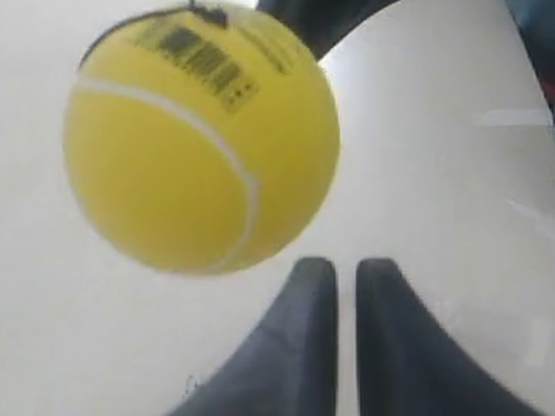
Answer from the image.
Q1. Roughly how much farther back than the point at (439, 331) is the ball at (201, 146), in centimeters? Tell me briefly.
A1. The ball at (201, 146) sits deeper in the scene than the point at (439, 331), by 5.3 cm.

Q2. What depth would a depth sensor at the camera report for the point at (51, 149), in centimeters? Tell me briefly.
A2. The depth of the point at (51, 149) is 56.0 cm.

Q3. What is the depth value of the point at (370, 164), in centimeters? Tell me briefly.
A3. From where the picture was taken, the point at (370, 164) is about 51.6 cm away.

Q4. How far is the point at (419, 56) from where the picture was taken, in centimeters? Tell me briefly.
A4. In camera coordinates, the point at (419, 56) has a depth of 62.6 cm.

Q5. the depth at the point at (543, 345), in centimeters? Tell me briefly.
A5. Seen from the camera, the point at (543, 345) lies at a depth of 38.8 cm.

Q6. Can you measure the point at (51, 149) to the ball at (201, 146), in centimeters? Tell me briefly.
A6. The ball at (201, 146) lies at a distance from the point at (51, 149) of about 44.5 cm.

